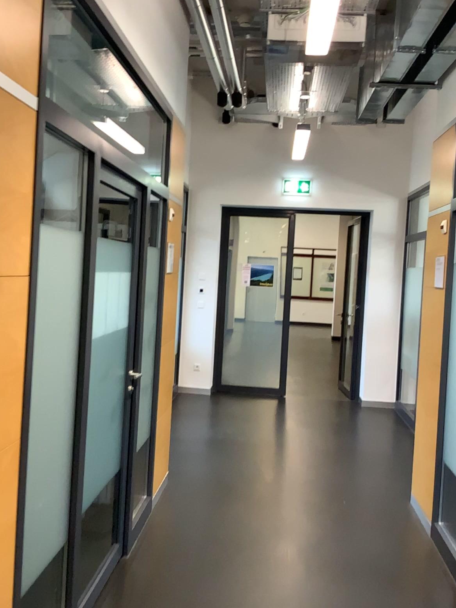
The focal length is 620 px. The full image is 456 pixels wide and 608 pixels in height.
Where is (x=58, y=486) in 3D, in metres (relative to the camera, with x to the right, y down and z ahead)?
(-0.63, 0.67, 2.33)

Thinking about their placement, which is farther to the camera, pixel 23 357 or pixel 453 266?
pixel 453 266

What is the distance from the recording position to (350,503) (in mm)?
4416

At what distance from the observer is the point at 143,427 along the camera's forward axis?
405 centimetres

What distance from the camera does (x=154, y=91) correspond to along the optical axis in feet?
11.3

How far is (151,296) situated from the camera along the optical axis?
3.98 m

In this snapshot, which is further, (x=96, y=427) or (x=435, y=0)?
(x=96, y=427)

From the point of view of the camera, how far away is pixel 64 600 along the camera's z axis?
9.08 ft

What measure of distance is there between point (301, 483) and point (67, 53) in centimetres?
360

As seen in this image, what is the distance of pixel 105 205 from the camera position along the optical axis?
3997 mm

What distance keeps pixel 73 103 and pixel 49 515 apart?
119 inches

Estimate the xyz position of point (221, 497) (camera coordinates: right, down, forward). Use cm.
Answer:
(-4, 135, 442)

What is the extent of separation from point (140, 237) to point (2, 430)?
2.26 metres

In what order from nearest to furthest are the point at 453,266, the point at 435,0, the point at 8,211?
the point at 8,211 < the point at 435,0 < the point at 453,266

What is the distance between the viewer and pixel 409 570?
3534 mm

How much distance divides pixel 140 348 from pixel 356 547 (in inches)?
69.8

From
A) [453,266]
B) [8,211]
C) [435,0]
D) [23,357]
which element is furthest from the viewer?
[453,266]

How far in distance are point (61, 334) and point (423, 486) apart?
9.43 ft

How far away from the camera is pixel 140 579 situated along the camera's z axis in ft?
10.7

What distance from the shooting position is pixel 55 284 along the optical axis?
2.23 m

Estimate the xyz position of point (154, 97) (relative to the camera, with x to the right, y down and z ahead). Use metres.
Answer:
(-0.42, -1.18, 3.52)

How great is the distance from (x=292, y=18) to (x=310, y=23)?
0.56 meters
